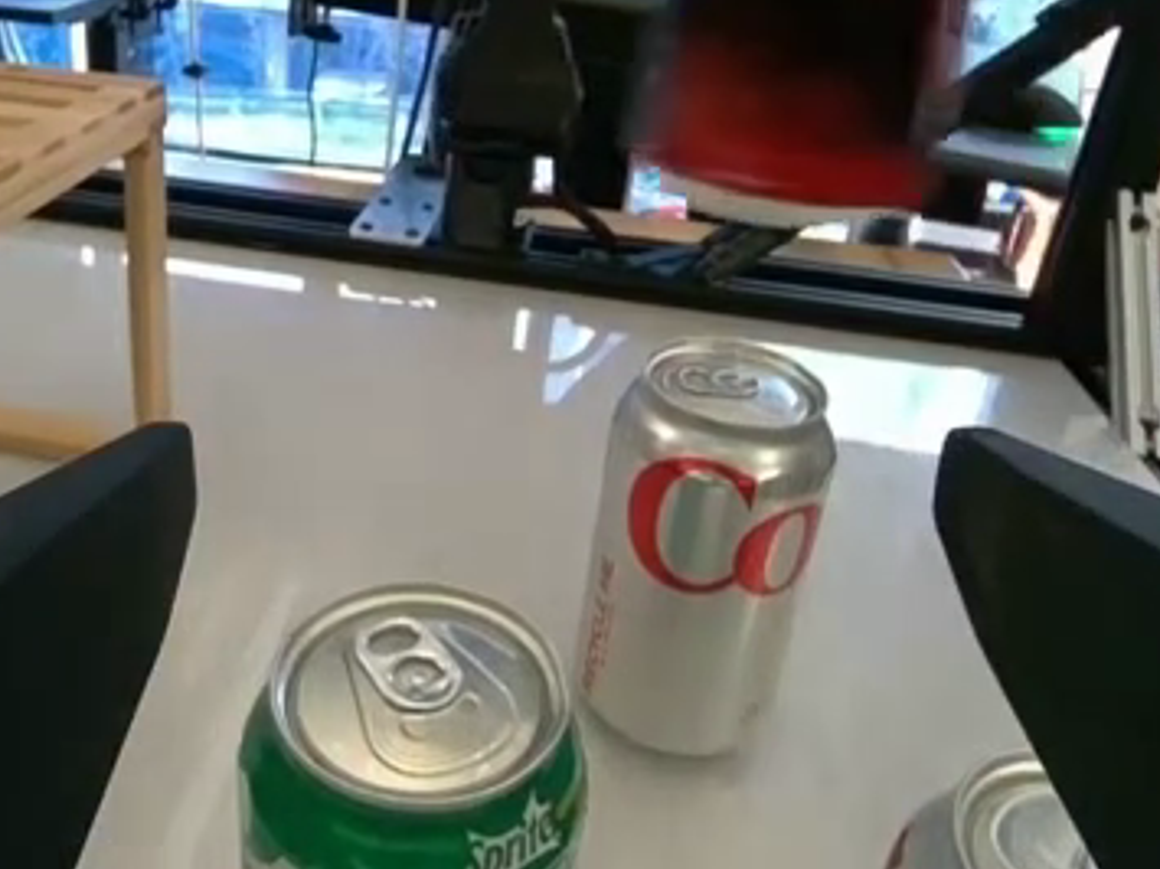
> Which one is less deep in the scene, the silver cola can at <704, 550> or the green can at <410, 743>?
In this photo, of the silver cola can at <704, 550> and the green can at <410, 743>, the one closer to the camera is the green can.
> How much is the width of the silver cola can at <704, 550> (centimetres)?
The silver cola can at <704, 550> has a width of 6.2 cm.
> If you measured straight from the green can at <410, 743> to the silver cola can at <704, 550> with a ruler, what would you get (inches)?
Taking depth into account, the green can at <410, 743> and the silver cola can at <704, 550> are 5.6 in apart.
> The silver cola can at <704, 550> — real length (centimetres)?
End to end, the silver cola can at <704, 550> spans about 13.2 cm.
